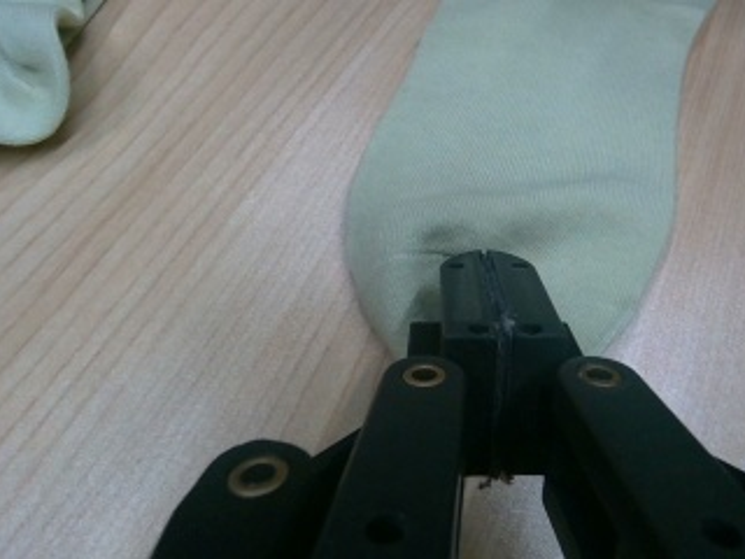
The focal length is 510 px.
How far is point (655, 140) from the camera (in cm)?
13.9
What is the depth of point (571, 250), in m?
0.123
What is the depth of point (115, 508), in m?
0.094
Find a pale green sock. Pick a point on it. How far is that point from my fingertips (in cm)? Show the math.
Where the fingertips would meet: at (478, 313), depth ≈ 11.4 cm
Pale green sock: at (520, 161), depth ≈ 12.9 cm
Ahead = object depth − fingertip depth = 12.9 − 11.4 = 1.5 cm
Right of the fingertips ≈ 1.2 cm
Down from the fingertips ≈ -3.8 cm
Total distance = √(ahead² + right² + down²) = √(1.5² + 1.2² + (-3.8)²) = 4.3 cm
